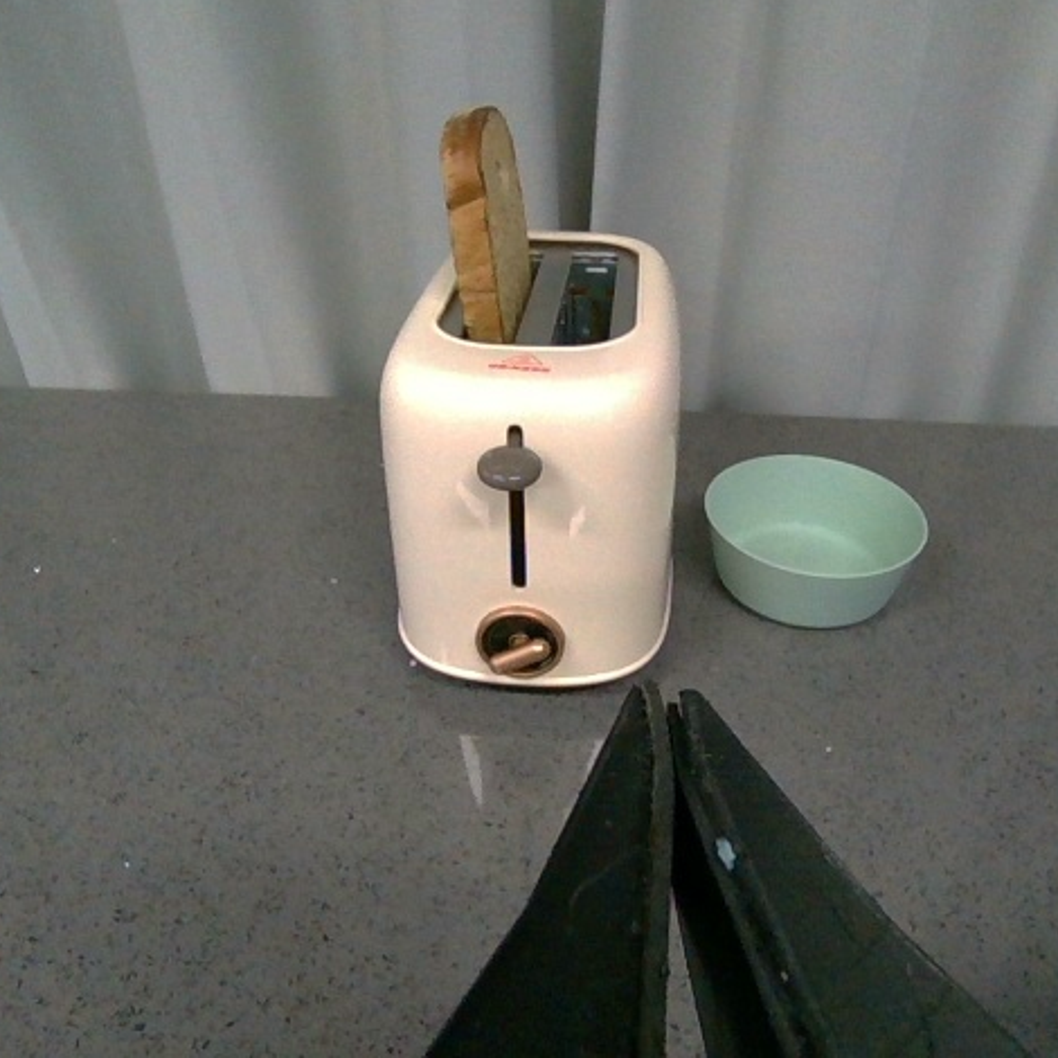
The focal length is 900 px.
(1) Where in the image do you see a toaster, and how far from the camera (in centimeters)?
Solution: x=530, y=496, 35.2 cm
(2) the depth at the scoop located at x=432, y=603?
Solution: Can't see any scoop.
(3) Could you tell me whether the mint-green bowl located at x=816, y=539 would fit into a gap 20 cm wide?
Solution: Yep.
